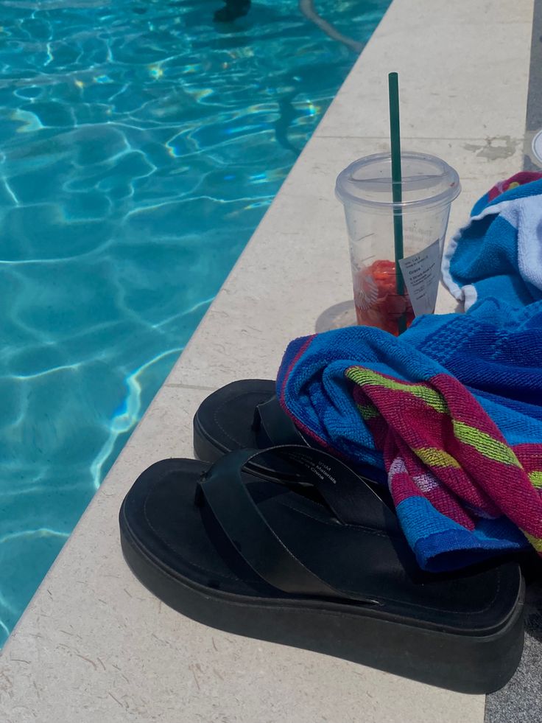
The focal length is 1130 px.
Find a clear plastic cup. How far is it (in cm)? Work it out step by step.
Position in the image: (378, 236)
Endpoints: (391, 332), (403, 152)
Span in the image = √((403 − 391)² + (332 − 152)²) = 180 px
Real span ≈ 14.0 cm
Distance from the camera = focal length × real span / span in the image = 1130 × 14.0 / 180 = 87.9 cm
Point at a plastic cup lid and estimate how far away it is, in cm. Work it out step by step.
Position in the image: (413, 184)
Endpoints: (336, 183), (459, 181)
Span in the image = √((459 − 336)² + (183 − 181)²) = 123 px
Real span ≈ 9.5 cm
Distance from the camera = focal length × real span / span in the image = 1130 × 9.5 / 123 = 87.3 cm
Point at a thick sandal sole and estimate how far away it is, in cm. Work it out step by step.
Position in the image: (341, 629)
Endpoints: (126, 561), (515, 670)
Span in the image = √((515 − 126)² + (670 − 561)²) = 404 px
Real span ≈ 26.0 cm
Distance from the camera = focal length × real span / span in the image = 1130 × 26.0 / 404 = 72.7 cm
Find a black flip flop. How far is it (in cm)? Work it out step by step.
Position in the image: (317, 570)
Endpoints: (125, 500), (520, 647)
Span in the image = √((520 − 125)² + (647 − 500)²) = 421 px
Real span ≈ 27.6 cm
Distance from the camera = focal length × real span / span in the image = 1130 × 27.6 / 421 = 74.1 cm
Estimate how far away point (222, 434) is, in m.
0.847
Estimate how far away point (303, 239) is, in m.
1.135
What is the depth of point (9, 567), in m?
1.072
